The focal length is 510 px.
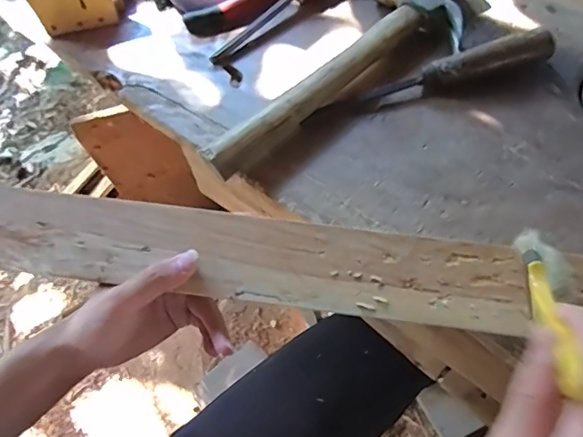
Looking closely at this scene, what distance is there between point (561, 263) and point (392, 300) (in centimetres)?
11.9

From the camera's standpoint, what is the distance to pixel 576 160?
41.8 centimetres

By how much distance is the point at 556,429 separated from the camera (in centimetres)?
19.8

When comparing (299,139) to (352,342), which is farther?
(352,342)

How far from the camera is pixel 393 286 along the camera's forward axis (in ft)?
1.145

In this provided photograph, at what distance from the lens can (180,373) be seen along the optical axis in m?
1.156

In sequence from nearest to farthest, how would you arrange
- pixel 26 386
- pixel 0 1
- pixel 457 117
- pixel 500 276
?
pixel 500 276, pixel 26 386, pixel 457 117, pixel 0 1

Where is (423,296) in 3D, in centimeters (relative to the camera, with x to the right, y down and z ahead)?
(9.3, 5.5, 34.5)

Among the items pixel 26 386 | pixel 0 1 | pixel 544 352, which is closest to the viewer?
pixel 544 352

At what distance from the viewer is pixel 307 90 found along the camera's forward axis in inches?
18.42

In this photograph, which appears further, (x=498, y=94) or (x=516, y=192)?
(x=498, y=94)

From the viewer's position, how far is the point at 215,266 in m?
0.367

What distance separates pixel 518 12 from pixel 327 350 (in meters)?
0.396

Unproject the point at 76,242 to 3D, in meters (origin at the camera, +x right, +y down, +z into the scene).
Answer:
(-0.156, 0.019, 0.388)

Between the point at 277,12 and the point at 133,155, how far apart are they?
0.622 metres

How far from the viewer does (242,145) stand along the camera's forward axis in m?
0.442

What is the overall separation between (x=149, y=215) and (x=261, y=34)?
260 mm

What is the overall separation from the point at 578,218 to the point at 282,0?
367mm

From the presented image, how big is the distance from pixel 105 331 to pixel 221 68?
292 mm

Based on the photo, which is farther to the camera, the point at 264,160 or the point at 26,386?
the point at 264,160

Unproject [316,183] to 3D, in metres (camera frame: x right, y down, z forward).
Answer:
(0.024, -0.029, 0.447)

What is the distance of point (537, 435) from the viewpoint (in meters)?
0.205

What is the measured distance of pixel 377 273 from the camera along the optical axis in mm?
353
